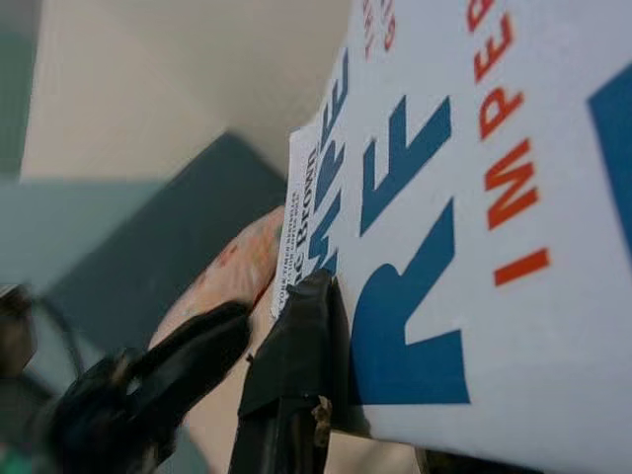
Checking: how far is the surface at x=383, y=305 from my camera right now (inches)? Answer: approximately 3 in
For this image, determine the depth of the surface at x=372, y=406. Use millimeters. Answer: approximately 70 mm
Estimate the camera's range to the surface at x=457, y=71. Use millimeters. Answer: approximately 75 mm
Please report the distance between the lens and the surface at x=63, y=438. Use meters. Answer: approximately 0.19 m
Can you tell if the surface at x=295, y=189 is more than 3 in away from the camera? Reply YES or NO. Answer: YES
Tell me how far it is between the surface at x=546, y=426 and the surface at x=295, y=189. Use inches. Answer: approximately 6 in
